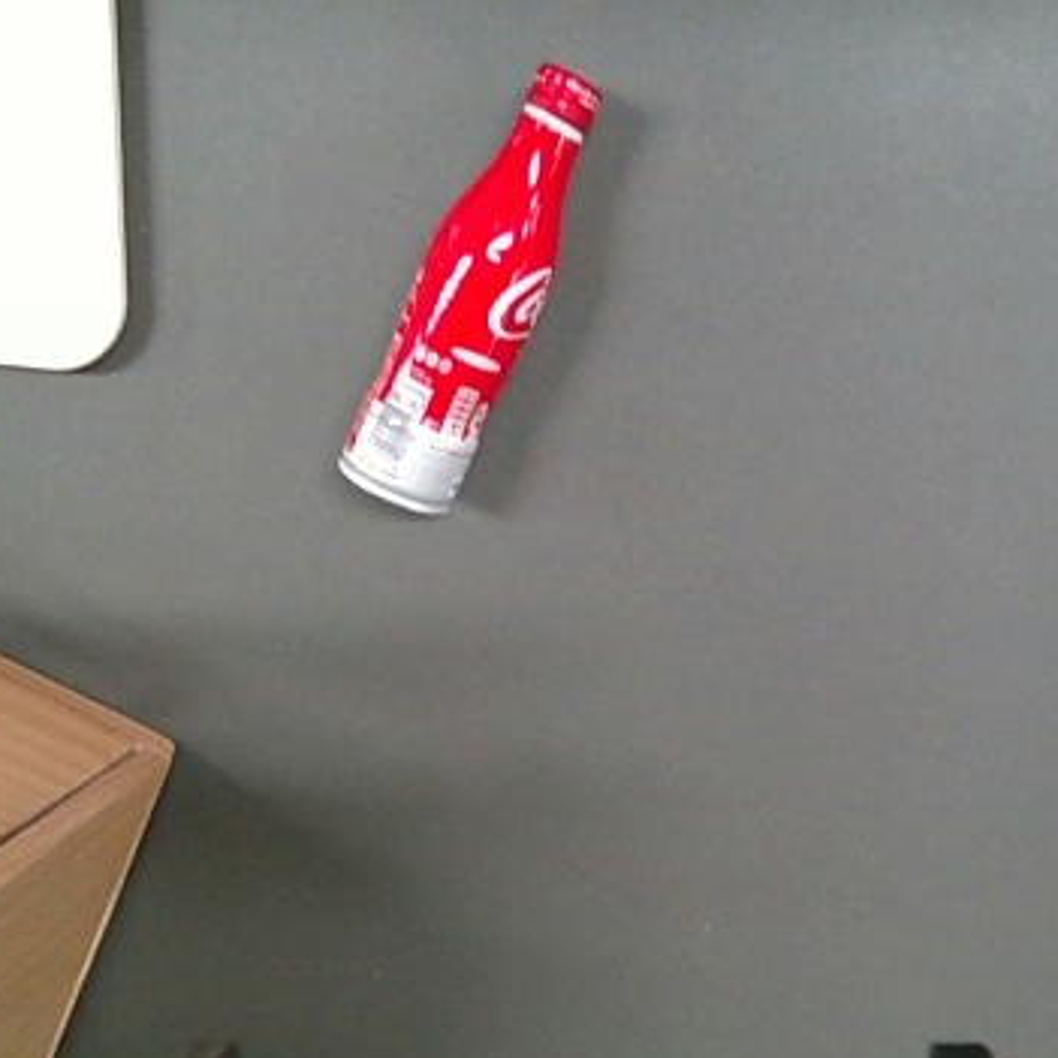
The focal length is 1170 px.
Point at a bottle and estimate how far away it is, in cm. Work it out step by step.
Pixel: (483, 281)
Endpoints: (390, 498), (572, 74)
Apparent size = √((572 − 390)² + (498 − 74)²) = 461 px
Actual size ≈ 18.4 cm
Distance = focal length × actual size / apparent size = 1170 × 18.4 / 461 = 46.7 cm
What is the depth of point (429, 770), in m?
0.574
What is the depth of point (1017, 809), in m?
0.561
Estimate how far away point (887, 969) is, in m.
0.590
